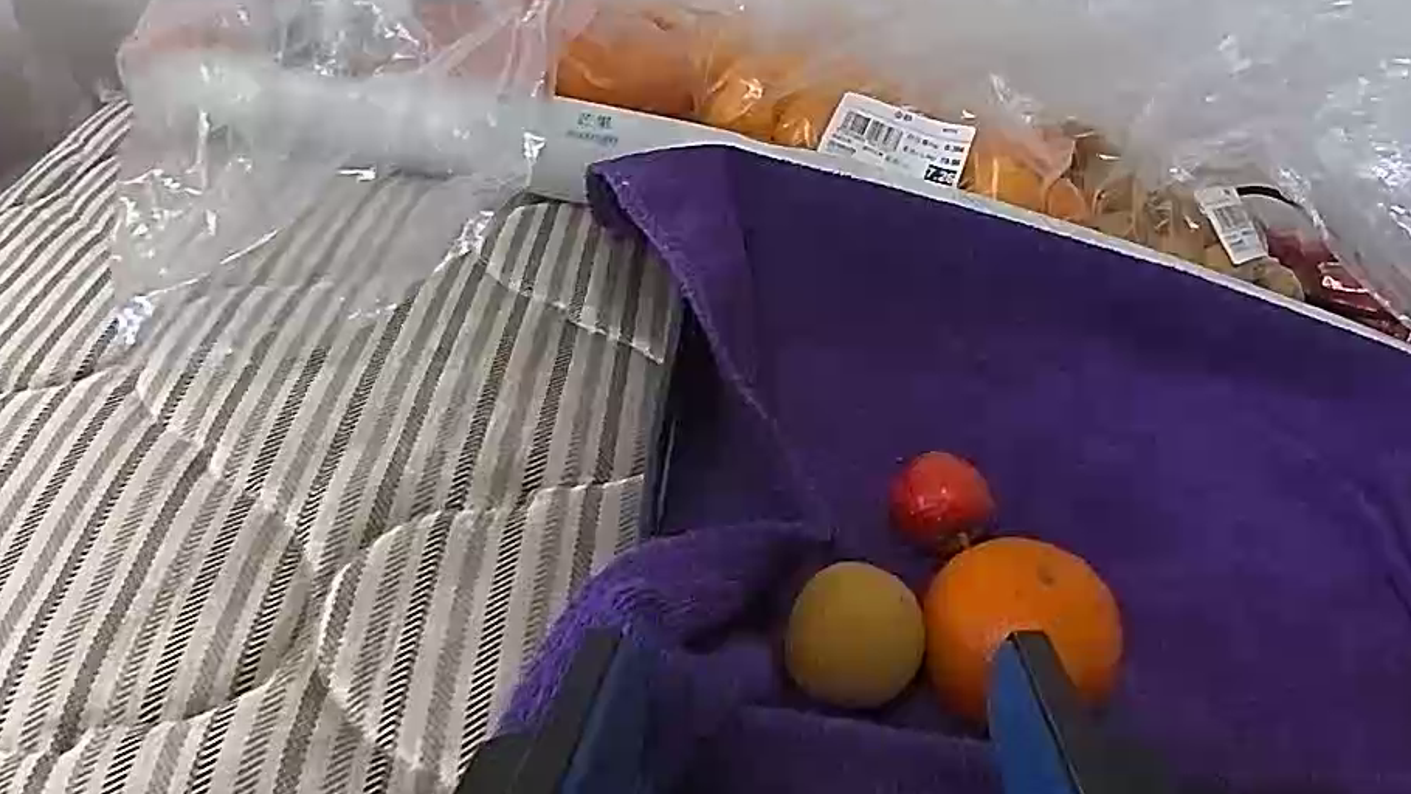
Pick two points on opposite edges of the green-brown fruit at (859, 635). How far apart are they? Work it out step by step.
Real size ≈ 2.7 cm
Edge pixels: (783, 635), (926, 635)
Size in pixels = 926 − 783 = 143 px
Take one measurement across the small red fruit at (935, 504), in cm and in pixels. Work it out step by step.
Real size ≈ 2.3 cm
Edge pixels: (904, 536), (974, 466)
Size in pixels = √((974 − 904)² + (536 − 466)²) = 99 px
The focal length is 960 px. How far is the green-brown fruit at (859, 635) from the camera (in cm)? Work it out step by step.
Distance from the camera = focal length × real size ÷ size in pixels = 960 × 2.7 ÷ 143 = 18.1 cm
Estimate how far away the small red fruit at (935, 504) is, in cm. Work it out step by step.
Distance from the camera = focal length × real size ÷ size in pixels = 960 × 2.3 ÷ 99 = 22.3 cm
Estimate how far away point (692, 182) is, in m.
0.263
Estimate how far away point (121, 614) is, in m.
0.148
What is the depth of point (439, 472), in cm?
20.4
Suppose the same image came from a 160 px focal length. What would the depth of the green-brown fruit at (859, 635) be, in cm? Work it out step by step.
Distance from the camera = focal length × real size ÷ size in pixels = 160 × 2.7 ÷ 143 = 3.0 cm
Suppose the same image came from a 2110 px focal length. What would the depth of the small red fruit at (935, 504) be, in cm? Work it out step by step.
Distance from the camera = focal length × real size ÷ size in pixels = 2110 × 2.3 ÷ 99 = 49.0 cm
